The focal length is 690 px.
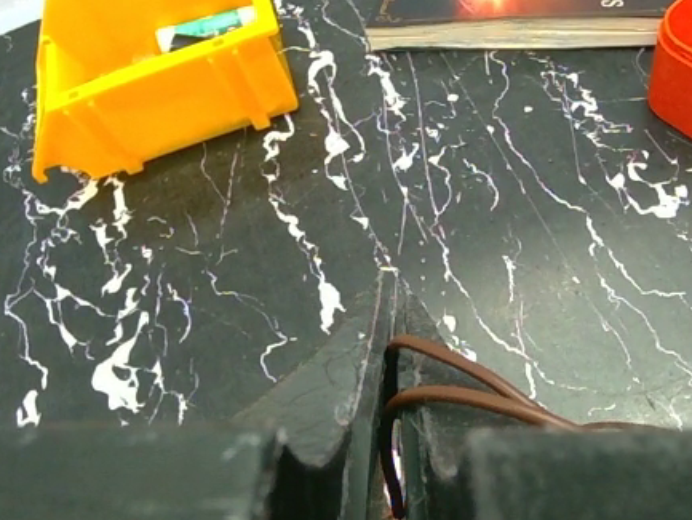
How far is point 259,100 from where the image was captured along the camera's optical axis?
0.44 m

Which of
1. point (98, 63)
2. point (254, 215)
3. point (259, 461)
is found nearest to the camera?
point (259, 461)

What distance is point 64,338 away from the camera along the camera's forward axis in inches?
16.48

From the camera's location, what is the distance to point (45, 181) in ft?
1.59

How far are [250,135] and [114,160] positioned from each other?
0.09 metres

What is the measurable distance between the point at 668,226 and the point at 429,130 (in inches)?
6.00

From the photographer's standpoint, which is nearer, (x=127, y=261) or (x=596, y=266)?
(x=596, y=266)

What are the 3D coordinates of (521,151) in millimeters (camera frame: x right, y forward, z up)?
(105, 400, 64)

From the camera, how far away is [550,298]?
0.35m

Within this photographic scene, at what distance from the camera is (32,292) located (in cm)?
44.1

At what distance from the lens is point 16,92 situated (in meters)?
0.54

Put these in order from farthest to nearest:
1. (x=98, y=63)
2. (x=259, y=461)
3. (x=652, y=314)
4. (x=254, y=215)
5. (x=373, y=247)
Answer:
(x=98, y=63) > (x=254, y=215) > (x=373, y=247) > (x=652, y=314) > (x=259, y=461)

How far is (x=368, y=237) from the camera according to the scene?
39.9cm

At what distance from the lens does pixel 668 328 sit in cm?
33.0

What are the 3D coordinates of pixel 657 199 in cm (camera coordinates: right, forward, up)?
(17.1, 36.3, 3.3)

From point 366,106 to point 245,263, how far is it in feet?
0.42

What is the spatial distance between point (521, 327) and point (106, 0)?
0.35 metres

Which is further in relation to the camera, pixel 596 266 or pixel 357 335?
pixel 596 266

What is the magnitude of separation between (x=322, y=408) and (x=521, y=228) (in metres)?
0.31

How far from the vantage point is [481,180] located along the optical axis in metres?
0.40

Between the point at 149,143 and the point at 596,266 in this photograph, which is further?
the point at 149,143

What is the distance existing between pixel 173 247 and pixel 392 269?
0.14m

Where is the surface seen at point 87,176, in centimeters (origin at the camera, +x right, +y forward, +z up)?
(-17.3, 47.7, 5.7)
